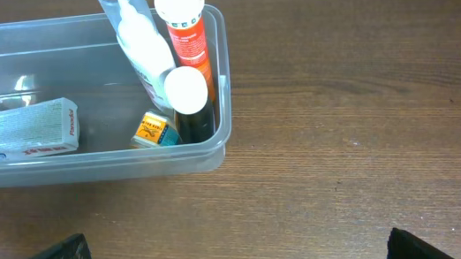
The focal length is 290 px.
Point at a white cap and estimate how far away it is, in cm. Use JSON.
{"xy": [185, 82], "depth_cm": 20.6}
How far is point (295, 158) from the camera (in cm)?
30.0
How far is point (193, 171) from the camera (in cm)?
29.5
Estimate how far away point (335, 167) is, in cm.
29.5
